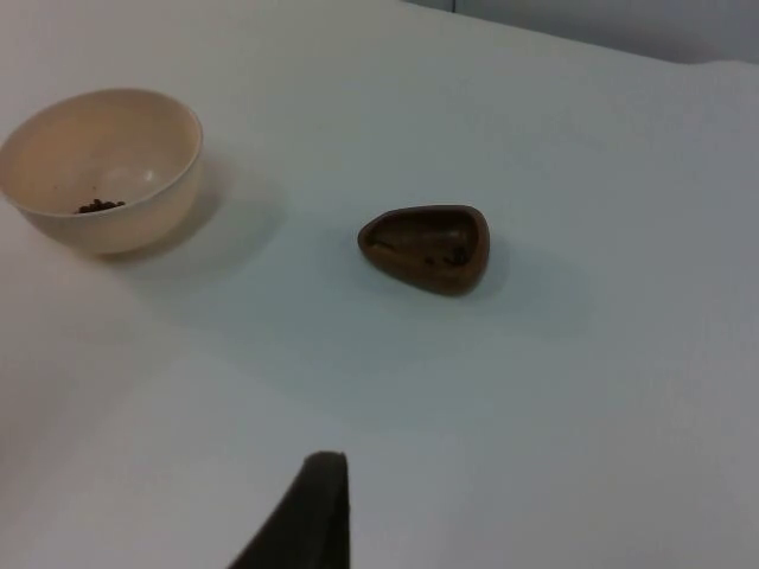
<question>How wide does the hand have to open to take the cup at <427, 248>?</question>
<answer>9 cm.</answer>
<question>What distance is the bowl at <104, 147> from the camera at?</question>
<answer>58 cm.</answer>
